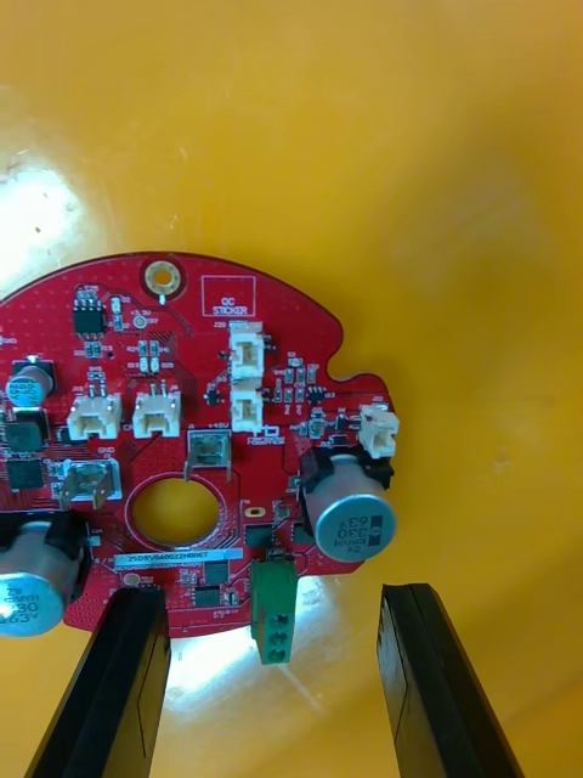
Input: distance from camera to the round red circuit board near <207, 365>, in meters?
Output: ~0.090m
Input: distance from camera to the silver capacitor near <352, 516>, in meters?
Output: ~0.087m
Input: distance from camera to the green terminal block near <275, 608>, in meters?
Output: ~0.102m
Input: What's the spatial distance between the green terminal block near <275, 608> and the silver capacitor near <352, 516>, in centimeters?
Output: ~3.2cm
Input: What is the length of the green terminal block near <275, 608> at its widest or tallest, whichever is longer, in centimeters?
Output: ~2.5cm
